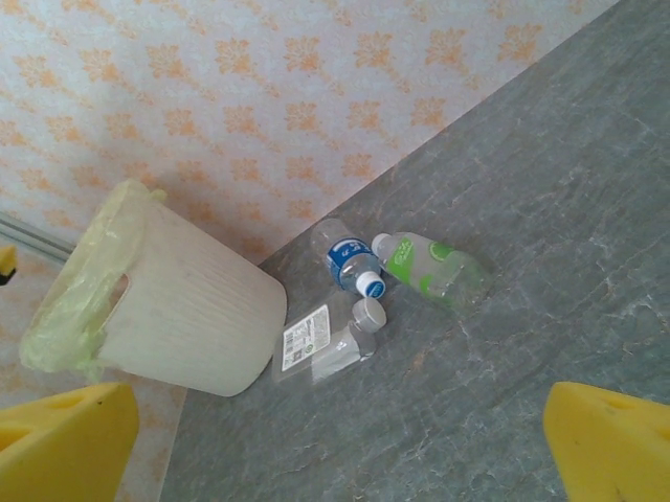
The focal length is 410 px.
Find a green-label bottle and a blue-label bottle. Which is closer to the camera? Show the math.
Green-label bottle: at (429, 267), depth ~ 41.2 cm
Blue-label bottle: at (344, 256), depth ~ 52.4 cm
Compare the depths: 41.2 < 52.4
Closer: green-label bottle
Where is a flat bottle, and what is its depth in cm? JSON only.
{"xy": [326, 346], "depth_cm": 48.1}
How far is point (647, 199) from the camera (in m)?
0.349
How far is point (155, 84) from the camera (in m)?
0.581
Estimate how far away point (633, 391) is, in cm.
29.0
